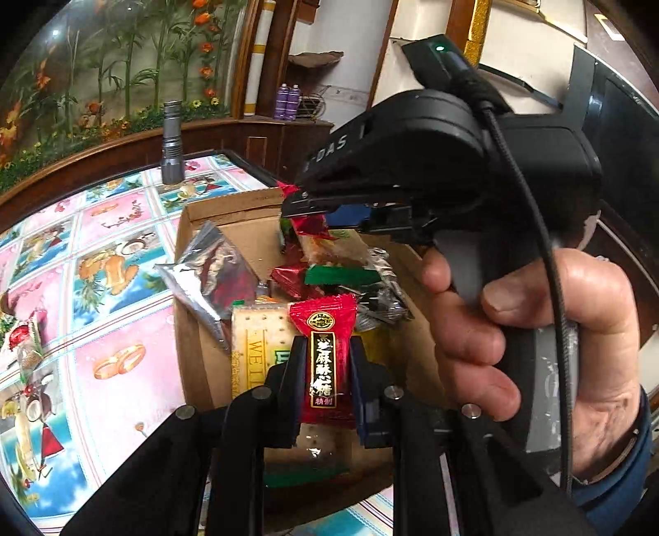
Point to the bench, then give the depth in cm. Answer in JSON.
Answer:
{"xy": [123, 330], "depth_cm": 15.9}

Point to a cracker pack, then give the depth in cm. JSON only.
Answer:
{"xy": [259, 330], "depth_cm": 13.3}

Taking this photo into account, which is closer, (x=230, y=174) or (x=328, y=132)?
(x=230, y=174)

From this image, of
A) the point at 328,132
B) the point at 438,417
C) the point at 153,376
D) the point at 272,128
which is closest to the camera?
the point at 438,417

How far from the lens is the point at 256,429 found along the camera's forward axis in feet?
0.20

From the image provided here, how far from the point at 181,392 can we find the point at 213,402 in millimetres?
26

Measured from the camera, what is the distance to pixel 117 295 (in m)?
0.18

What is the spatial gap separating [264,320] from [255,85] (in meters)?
1.58

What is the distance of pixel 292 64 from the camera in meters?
1.10

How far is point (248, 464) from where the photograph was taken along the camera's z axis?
0.05 m

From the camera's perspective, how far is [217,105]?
3.292ft

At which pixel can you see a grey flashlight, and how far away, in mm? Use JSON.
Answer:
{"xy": [172, 139], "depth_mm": 325}

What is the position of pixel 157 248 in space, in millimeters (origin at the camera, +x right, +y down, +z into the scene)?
(-197, -34, 242)

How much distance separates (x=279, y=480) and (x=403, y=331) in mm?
155

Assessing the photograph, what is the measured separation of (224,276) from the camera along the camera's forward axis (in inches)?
6.84

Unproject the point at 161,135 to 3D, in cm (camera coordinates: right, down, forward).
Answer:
(-77.5, -66.0, 84.6)

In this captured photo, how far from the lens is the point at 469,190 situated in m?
0.07

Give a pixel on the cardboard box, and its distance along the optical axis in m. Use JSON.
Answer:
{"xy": [231, 215], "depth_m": 0.282}

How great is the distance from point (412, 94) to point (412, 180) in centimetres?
3.0

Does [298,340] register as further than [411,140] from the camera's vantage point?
Yes

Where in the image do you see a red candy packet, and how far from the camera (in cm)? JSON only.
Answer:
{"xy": [323, 354], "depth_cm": 11.1}

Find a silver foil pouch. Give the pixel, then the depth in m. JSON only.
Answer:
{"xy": [205, 271], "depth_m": 0.165}

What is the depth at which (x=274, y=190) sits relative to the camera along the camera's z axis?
11.39 inches
